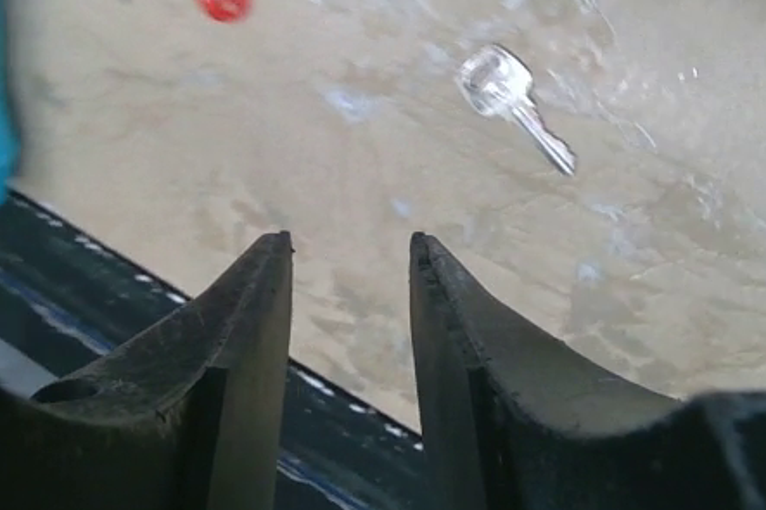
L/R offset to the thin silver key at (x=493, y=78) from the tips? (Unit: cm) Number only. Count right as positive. +5.2
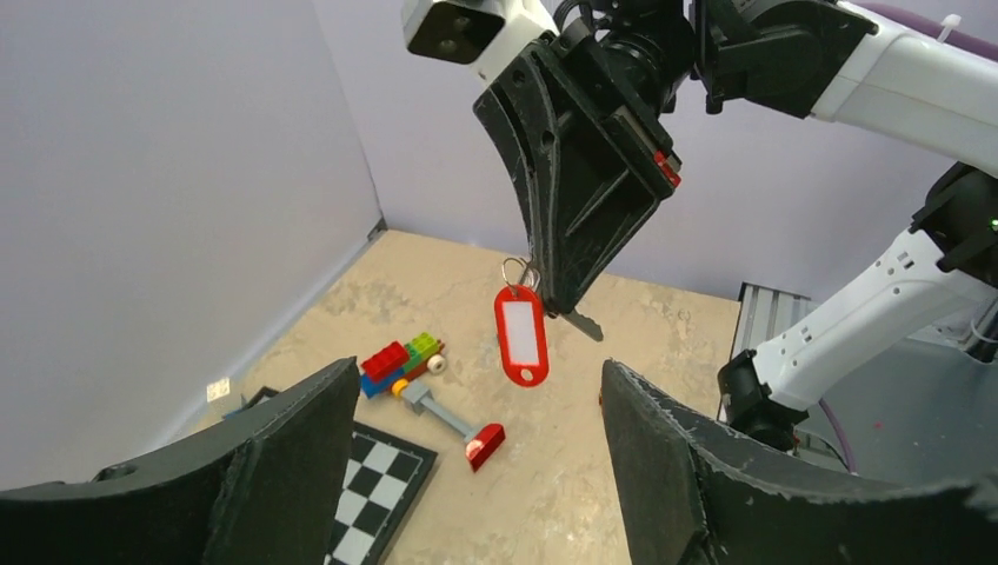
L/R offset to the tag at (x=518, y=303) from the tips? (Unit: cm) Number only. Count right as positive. +1.3
